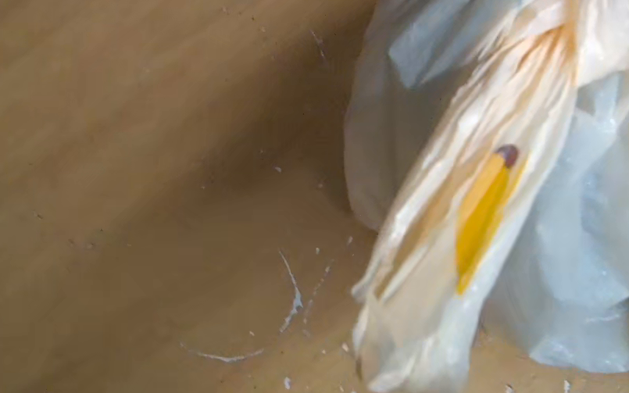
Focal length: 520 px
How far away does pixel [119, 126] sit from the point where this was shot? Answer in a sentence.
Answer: I'd say 17.8 in.
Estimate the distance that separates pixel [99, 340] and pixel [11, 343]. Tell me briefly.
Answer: Best guess: 2.9 in.
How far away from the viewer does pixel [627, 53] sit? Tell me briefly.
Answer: Roughly 5.3 in.
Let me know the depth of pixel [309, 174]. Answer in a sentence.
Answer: I'd estimate 16.0 in.
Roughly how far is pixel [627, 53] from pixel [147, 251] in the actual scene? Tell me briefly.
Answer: Around 14.2 in, point to point.
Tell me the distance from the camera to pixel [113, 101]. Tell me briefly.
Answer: About 18.1 in from the camera.
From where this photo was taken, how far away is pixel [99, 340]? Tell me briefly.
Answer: 15.9 in, roughly.
